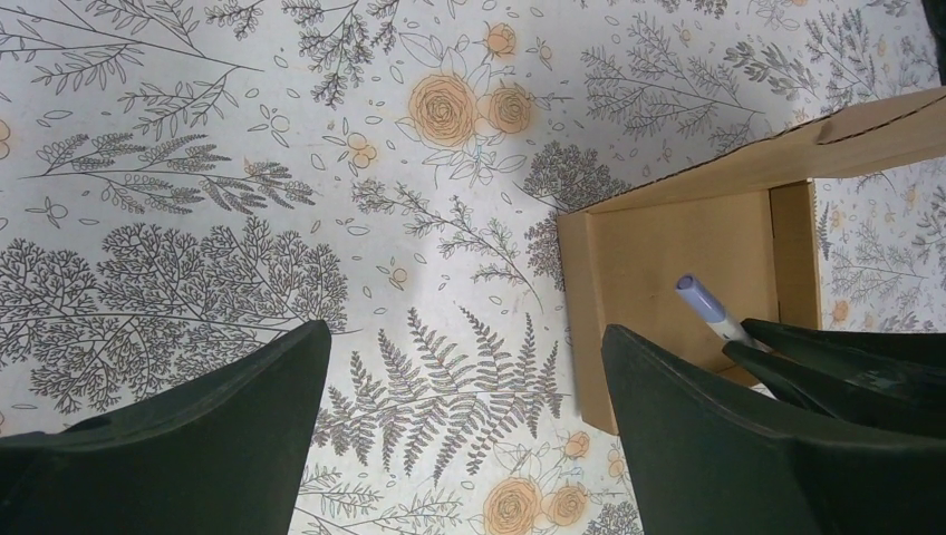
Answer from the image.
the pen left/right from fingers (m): right by 0.124
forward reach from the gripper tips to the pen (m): 0.067
